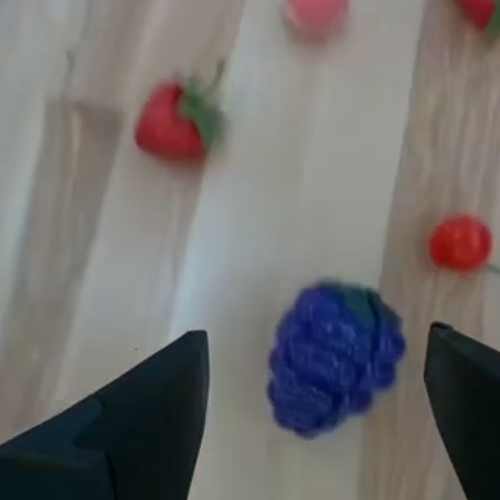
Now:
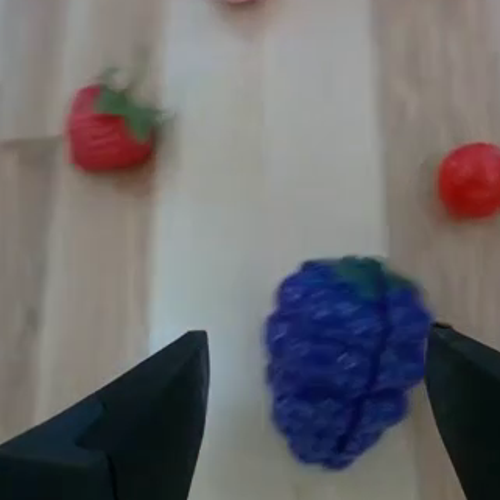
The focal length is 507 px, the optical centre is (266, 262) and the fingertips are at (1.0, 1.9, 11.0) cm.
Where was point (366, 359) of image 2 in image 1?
[354, 367]
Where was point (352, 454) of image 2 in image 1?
[324, 429]
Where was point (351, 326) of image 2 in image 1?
[349, 341]
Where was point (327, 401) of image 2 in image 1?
[314, 387]
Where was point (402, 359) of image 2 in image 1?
[379, 372]
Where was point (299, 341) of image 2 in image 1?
[306, 343]
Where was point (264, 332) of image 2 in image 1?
[277, 324]
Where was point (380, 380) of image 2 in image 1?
[362, 384]
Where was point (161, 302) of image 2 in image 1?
[191, 277]
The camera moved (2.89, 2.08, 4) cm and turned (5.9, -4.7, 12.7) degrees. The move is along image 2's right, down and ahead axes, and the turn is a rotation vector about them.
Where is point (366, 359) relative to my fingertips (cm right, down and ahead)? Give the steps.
In image 1: (354, 367)
Lens distortion: small
Corrected for the turn = (354, 367) rotated by (-5.9, 4.7, -12.7) degrees = (428, 397)
Shift in x = 428 - 366 = 62 px
Pixels from centre = 428 - 266 = 162 px
Depth = (focal length * move right - pixels from centre * move ahead) / shift = (507 * 2.89 - 162 * 4) / 62 = (1465.23 - 648) / 62 = 817.23 / 62 = 13.2 cm
Right of the camera = (x - centre x) * depth / focal length = (366 - 266) * 13.2 / 507 = 2.6 cm
Down from the camera = (y - centre y) * depth / focal length = (359 - 262) * 13.2 / 507 = 2.5 cm
From the fingertips = (right, down, depth) - fingertips = (2.6, 2.5, 13.2) - (1.0, 1.9, 11.0) = (1.6, 0.6, 2.2) cm
Would the fingertips close on that exact spot? no
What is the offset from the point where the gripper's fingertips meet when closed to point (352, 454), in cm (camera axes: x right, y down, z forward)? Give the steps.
In image 1: (324, 429)
Lens distortion: small
Corrected for the turn = (324, 429) rotated by (-5.9, 4.7, -12.7) degrees = (413, 469)
Shift in x = 413 - 352 = 61 px
Pixels from centre = 413 - 266 = 147 px
Depth = (focal length * move right - pixels from centre * move ahead) / shift = (507 * 2.89 - 147 * 4) / 61 = (1465.23 - 588) / 61 = 877.23 / 61 = 14.4 cm
Right of the camera = (x - centre x) * depth / focal length = (352 - 266) * 14.4 / 507 = 2.4 cm
Down from the camera = (y - centre y) * depth / focal length = (454 - 262) * 14.4 / 507 = 5.5 cm
From the fingertips = (right, down, depth) - fingertips = (2.4, 5.5, 14.4) - (1.0, 1.9, 11.0) = (1.4, 3.6, 3.4) cm
Would the fingertips close on that exact spot? no
